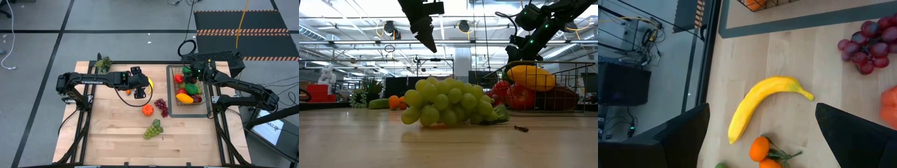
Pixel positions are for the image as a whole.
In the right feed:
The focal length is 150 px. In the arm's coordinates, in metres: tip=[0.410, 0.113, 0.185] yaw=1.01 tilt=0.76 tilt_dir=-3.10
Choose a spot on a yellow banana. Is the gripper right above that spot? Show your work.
Yellow banana: at (759, 99)
Where the gripper would land: (804, 118)
Error right in the image ~ -0.074 m
Error up in the image ~ 0.036 m
Image right, in the arm's axes = (cos(yaw), sin(yaw)) = (cos(1.01), sin(1.01)) = (0.532, 0.847)
Image up, in the arm's axes = (-sin(yaw), cos(yaw)) = (-0.847, 0.532)
Move = error right * image right + error up * image up = -0.074 * (0.532, 0.847) + 0.036 * (-0.847, 0.532) = (-0.070, -0.044) m
Target = tip + move = (0.410, 0.113) + (-0.070, -0.044) = (0.340, 0.069) m
Length of the move = sqrt((-0.070)**2 + (-0.044)**2) = 0.083 m
Lined up (within 0.02 m)? 0.083 >= 0.02, so no
